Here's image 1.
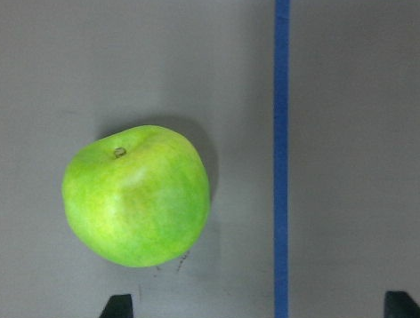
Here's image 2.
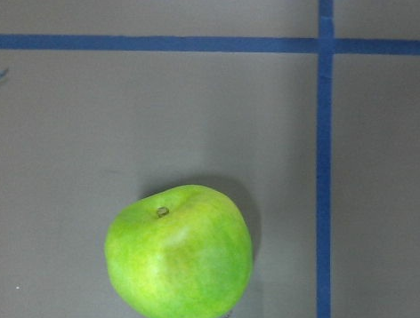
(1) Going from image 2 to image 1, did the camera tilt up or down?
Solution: down
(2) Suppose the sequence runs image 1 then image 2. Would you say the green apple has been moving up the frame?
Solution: no
